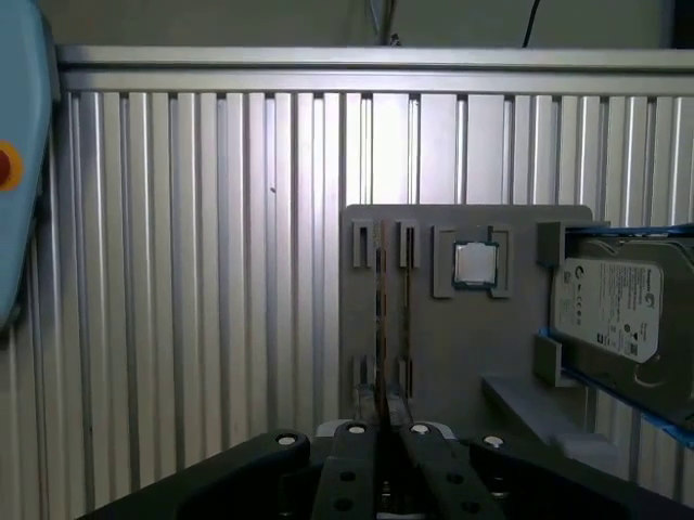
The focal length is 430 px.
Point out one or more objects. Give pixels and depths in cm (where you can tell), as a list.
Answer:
- grey parts fixture [521, 359]: 35.6 cm
- ram [380, 314]

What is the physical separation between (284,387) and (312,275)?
0.323ft

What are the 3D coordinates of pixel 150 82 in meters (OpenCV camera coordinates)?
(-0.160, -0.148, 0.344)

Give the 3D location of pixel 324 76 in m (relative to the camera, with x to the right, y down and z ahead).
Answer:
(-0.019, -0.153, 0.346)

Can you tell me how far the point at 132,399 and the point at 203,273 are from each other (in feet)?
0.417

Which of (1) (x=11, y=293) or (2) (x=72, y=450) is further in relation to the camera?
(2) (x=72, y=450)

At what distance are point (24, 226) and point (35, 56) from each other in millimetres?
123

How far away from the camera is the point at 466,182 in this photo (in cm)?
35.3

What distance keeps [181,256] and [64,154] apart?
12.7 centimetres

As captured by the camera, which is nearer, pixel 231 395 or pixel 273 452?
pixel 273 452

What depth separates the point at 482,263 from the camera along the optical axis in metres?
0.339

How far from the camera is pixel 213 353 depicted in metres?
0.362

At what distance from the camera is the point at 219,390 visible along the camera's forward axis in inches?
14.32

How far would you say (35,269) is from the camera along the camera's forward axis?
356 millimetres

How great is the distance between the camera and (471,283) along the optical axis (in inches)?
13.45

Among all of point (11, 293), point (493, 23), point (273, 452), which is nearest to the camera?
point (273, 452)

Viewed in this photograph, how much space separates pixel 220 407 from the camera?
0.365 m

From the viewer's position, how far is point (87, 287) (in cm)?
35.7
